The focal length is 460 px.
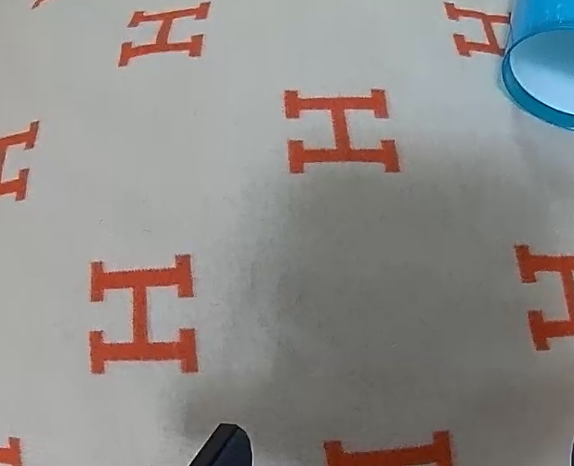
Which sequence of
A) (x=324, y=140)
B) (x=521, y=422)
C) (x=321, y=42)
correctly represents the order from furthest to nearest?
(x=321, y=42)
(x=324, y=140)
(x=521, y=422)

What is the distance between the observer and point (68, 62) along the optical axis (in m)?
0.238

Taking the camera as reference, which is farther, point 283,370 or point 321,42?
point 321,42

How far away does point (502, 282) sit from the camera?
0.172 m

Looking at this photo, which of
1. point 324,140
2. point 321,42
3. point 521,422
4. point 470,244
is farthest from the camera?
point 321,42

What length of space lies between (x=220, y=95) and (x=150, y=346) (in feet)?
0.388

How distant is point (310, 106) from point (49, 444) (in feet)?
0.613

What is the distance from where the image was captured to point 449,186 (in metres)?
0.190

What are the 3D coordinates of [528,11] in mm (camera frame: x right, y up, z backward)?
(104, 110, -177)

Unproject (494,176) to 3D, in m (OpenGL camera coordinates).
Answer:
(0.092, 0.028, -0.191)

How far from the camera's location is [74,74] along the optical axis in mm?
233

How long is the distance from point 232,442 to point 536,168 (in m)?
0.178

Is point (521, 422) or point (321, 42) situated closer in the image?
point (521, 422)

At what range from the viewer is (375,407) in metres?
0.158

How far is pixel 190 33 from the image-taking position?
0.235m

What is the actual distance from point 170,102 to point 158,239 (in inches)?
2.82

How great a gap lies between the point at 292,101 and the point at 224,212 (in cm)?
6.3

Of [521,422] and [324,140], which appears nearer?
[521,422]

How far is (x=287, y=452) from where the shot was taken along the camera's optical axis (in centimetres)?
15.4

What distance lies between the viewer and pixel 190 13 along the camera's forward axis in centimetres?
24.2

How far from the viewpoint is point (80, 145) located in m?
0.213

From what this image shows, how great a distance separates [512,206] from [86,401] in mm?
200

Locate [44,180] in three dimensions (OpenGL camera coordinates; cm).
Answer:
(-12.3, 3.0, -20.7)
